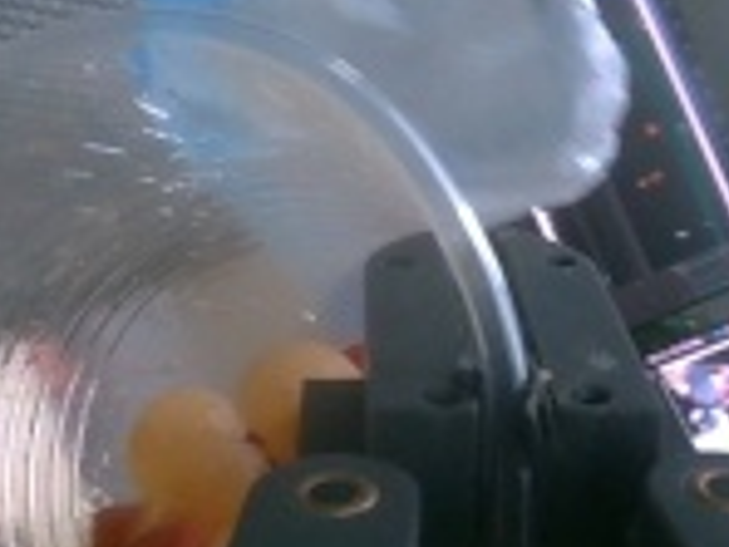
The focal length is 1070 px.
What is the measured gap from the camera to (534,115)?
0.211 metres

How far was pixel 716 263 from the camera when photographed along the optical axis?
1919 millimetres

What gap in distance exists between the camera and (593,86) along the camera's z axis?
0.698 feet

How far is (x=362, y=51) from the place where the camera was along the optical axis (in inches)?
7.62
